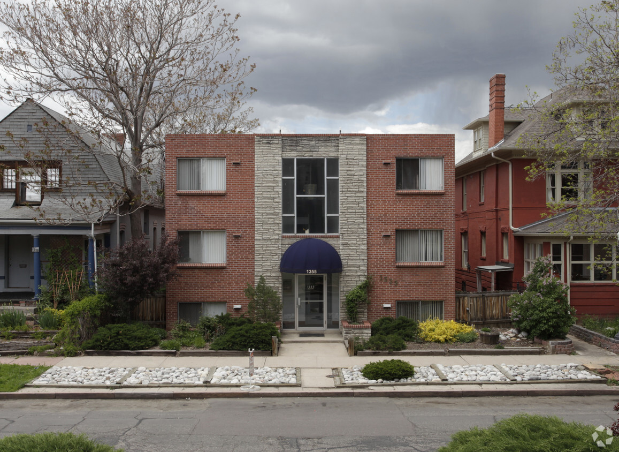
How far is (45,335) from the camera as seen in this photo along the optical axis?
1691cm

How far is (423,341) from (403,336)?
75 cm

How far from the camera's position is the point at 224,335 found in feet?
53.6

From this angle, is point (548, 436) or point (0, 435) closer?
point (548, 436)

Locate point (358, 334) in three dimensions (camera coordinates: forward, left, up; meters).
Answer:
(17.17, -1.69, -3.77)

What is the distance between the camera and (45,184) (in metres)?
20.2

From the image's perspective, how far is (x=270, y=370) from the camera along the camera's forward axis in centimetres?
1399

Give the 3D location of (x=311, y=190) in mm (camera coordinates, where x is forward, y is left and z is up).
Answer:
(19062, -82, 1348)

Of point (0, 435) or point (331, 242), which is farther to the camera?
point (331, 242)

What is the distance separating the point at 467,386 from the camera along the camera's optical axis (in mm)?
12773

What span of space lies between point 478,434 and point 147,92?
59.4 feet

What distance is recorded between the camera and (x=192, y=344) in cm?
1656

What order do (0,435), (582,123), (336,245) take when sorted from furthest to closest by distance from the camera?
(336,245) > (582,123) > (0,435)

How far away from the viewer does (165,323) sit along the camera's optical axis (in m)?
18.9

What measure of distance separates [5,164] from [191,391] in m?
15.7

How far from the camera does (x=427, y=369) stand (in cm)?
1388

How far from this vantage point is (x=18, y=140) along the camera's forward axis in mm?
22359

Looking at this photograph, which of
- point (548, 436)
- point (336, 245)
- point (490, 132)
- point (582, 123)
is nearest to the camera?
point (548, 436)

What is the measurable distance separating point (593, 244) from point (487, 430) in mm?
14963

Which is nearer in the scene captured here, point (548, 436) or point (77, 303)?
point (548, 436)

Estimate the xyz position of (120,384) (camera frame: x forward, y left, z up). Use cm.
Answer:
(1274, 486, -408)

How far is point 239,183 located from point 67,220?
720 centimetres

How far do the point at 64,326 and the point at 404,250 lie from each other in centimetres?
1231
